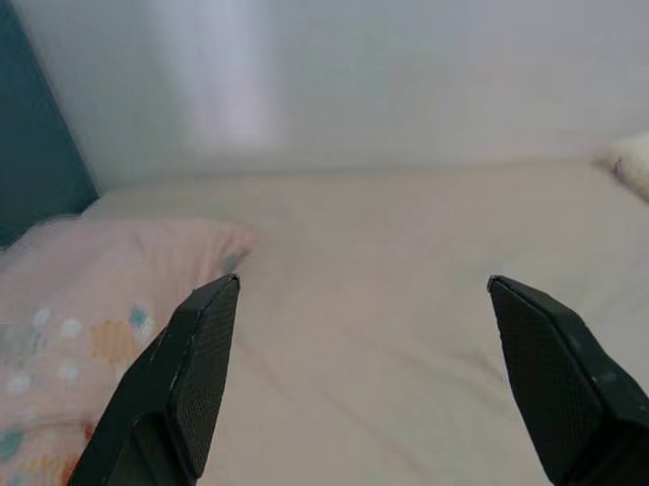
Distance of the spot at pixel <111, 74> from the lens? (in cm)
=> Its depth is about 91.8 cm.
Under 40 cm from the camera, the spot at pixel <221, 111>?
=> No
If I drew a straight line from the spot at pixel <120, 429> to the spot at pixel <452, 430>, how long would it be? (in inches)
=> approx 18.8 in
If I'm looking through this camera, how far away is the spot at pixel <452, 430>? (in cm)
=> Looks like 46.4 cm.
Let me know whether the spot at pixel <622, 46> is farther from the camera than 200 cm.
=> No
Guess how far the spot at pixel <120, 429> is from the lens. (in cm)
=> Roughly 6.4 cm from the viewpoint.
